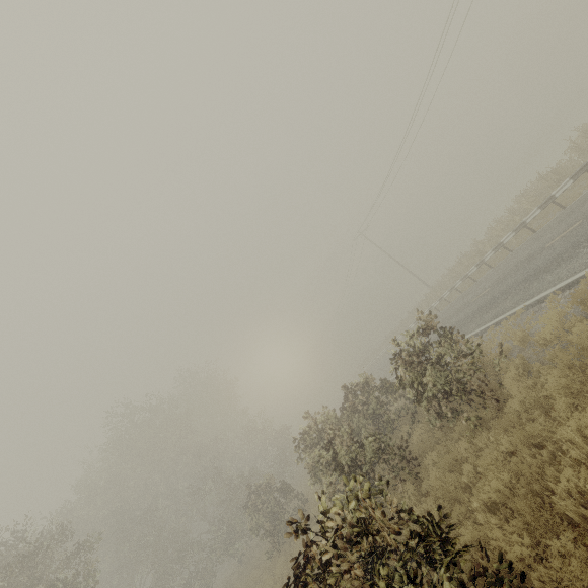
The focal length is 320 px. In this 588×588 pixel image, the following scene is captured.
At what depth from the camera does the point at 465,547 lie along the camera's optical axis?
12.4 feet

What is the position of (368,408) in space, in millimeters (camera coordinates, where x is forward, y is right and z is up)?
(13203, 3028, -4681)

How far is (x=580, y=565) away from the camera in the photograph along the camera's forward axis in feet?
11.8

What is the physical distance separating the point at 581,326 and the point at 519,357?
2.14m

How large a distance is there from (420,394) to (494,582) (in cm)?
596

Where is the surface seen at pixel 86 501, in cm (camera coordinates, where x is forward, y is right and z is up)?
(2479, -1615, -1617)

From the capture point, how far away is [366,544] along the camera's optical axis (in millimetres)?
3597

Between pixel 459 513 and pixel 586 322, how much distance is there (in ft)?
15.7

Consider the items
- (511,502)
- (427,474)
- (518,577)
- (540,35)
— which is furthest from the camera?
(540,35)

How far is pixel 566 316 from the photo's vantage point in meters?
8.48

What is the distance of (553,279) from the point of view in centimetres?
1046

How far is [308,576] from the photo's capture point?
14.2 ft

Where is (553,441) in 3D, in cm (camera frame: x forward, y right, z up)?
(597, 476, -272)

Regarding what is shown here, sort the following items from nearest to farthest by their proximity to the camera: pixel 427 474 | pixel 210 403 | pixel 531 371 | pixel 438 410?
pixel 531 371 < pixel 427 474 < pixel 438 410 < pixel 210 403

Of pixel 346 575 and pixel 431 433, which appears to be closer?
pixel 346 575

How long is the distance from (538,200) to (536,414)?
17603 mm

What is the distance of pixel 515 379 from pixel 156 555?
88.3 feet

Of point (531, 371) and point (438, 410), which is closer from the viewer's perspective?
point (531, 371)

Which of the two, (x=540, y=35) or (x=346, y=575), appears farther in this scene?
(x=540, y=35)
